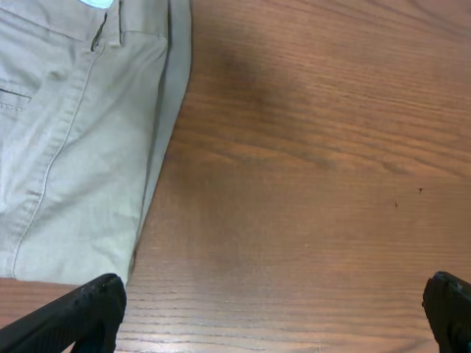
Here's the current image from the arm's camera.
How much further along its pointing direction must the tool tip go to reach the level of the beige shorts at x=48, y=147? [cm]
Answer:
16.3 centimetres
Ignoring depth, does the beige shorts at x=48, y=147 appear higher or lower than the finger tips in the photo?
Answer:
higher
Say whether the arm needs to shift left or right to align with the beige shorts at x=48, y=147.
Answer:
left
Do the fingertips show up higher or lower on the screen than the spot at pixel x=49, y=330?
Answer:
higher
